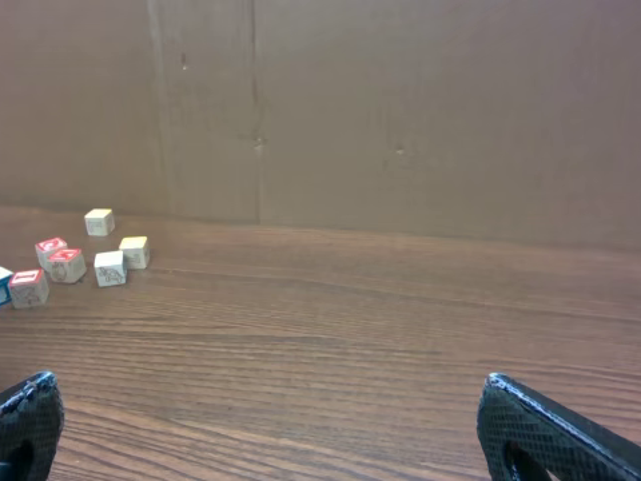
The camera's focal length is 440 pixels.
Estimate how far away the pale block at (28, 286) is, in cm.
45.2
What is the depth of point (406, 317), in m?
0.431
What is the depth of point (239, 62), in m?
0.566
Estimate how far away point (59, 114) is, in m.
0.671
